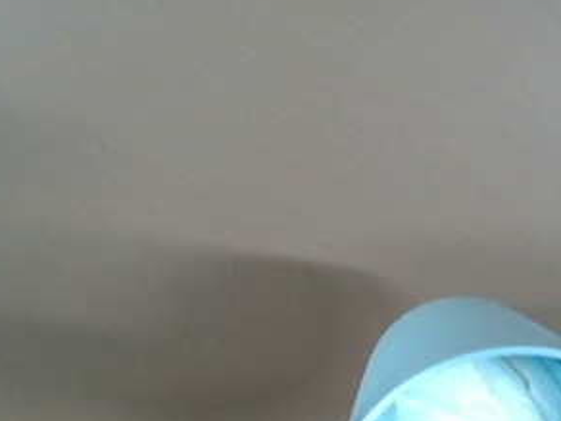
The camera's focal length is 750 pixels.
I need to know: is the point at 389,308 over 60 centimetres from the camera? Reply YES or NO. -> NO
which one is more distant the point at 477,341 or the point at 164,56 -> the point at 164,56
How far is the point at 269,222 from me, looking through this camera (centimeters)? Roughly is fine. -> 28 centimetres
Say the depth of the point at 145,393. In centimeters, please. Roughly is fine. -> 29 centimetres
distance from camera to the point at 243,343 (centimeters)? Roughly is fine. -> 29 centimetres
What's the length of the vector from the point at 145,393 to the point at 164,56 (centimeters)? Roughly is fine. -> 12 centimetres
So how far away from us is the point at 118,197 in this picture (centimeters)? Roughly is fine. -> 28 centimetres
